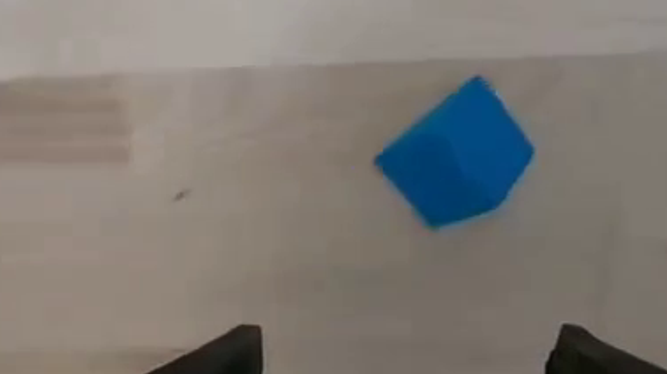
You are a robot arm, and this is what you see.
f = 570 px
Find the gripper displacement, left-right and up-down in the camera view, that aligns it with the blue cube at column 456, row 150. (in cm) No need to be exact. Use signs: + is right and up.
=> +2, +2
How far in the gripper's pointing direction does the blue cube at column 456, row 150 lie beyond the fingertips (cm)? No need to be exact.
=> 7
